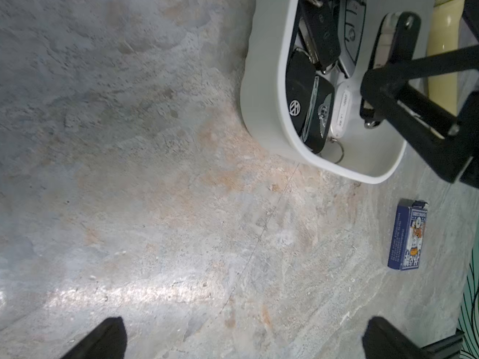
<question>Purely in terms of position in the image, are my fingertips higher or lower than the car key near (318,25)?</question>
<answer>lower</answer>
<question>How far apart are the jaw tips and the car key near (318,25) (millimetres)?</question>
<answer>231mm</answer>
